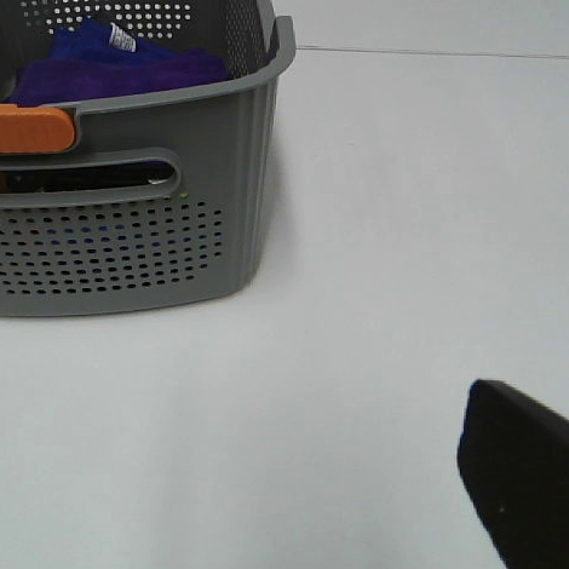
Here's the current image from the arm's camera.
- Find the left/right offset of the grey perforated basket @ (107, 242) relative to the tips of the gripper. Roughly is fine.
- 3 inches left.
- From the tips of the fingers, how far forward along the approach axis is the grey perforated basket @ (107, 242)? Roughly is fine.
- 10 inches.
